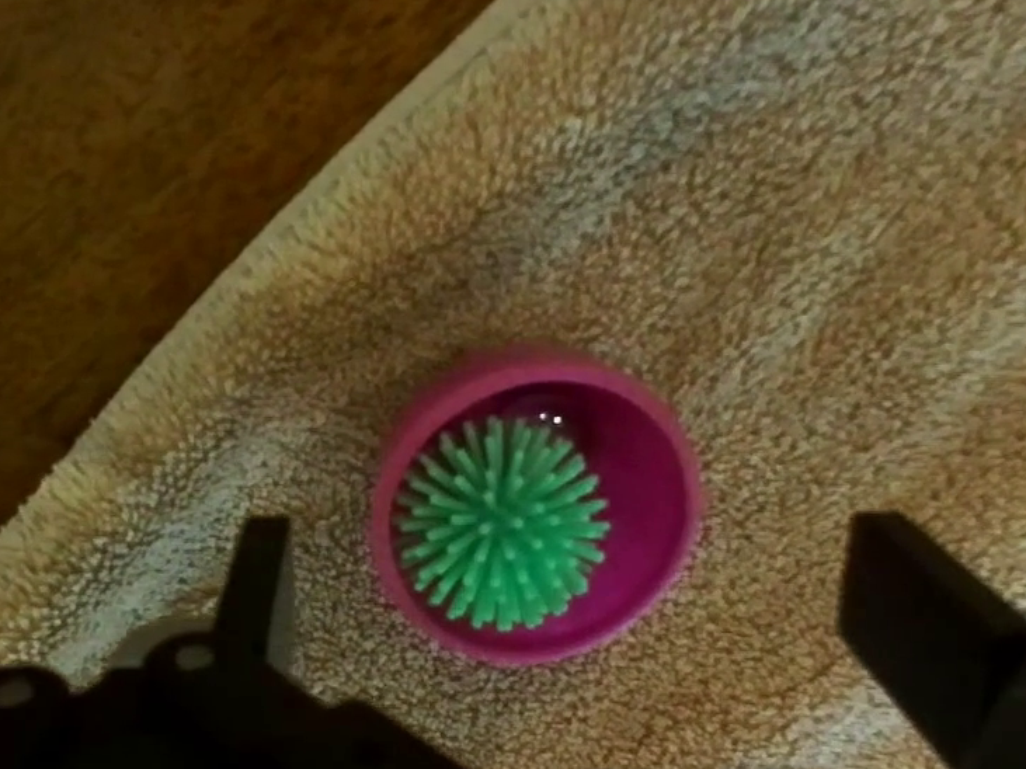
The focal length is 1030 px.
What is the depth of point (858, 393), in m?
0.213
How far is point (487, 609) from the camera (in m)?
0.182
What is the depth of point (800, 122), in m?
0.189
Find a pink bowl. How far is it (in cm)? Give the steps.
Pixel: (650, 504)
Opposite edges: (466, 658), (599, 364)
Span in the image = √((599 − 466)² + (658 − 364)²) = 323 px
Physical span ≈ 6.0 cm
Distance = focal length × physical span / span in the image = 1030 × 6.0 / 323 = 19.1 cm
